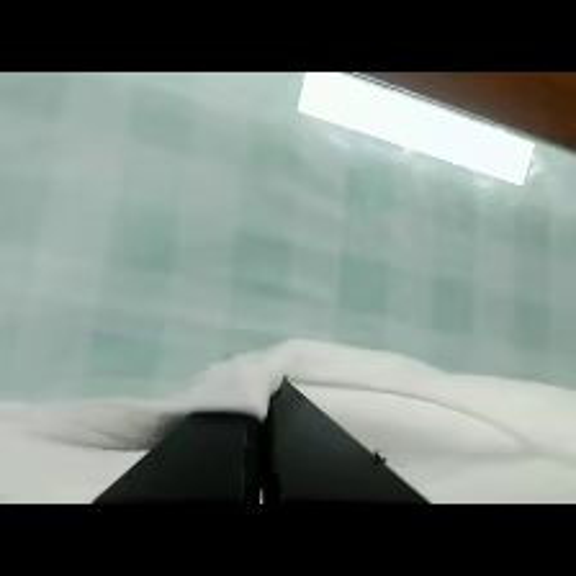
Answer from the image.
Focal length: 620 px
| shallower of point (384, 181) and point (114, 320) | point (114, 320) |
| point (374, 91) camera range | 18.5 inches |
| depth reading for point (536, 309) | 19.3 inches |
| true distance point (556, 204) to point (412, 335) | 7.6 inches |
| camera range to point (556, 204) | 20.5 inches |
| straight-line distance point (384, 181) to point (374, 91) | 2.9 inches |
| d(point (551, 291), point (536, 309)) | 0.9 inches |
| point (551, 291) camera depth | 19.6 inches |
